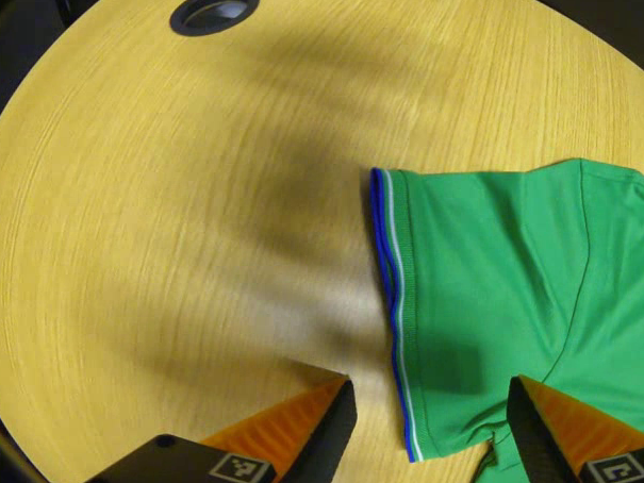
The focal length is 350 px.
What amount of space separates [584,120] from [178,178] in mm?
245

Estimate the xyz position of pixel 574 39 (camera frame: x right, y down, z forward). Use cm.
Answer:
(18.3, -19.6, 17.3)

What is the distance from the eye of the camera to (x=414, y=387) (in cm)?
13.7

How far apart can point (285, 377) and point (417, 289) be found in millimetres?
74

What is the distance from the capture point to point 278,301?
144 millimetres

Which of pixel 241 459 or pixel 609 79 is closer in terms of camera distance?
pixel 241 459

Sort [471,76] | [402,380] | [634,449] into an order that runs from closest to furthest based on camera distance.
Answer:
1. [634,449]
2. [402,380]
3. [471,76]

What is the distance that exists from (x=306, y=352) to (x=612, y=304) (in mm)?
180

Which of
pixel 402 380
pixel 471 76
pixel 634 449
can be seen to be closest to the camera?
pixel 634 449

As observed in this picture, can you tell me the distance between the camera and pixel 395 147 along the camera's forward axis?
15.4cm

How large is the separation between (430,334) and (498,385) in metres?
0.051

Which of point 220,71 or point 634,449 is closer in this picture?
point 634,449

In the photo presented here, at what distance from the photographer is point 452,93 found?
0.523 ft

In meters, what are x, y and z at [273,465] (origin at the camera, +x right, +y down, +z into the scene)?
(-0.021, 0.069, 0.076)

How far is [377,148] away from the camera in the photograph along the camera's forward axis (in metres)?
0.153

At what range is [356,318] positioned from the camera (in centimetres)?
14.4

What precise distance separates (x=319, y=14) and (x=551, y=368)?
27.0 cm

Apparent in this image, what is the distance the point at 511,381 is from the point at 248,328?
0.119 m

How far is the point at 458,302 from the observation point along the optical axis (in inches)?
5.70

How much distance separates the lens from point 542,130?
160mm

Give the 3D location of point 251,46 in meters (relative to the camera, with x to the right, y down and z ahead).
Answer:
(-0.050, -0.118, 0.157)

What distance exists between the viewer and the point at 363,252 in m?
0.148
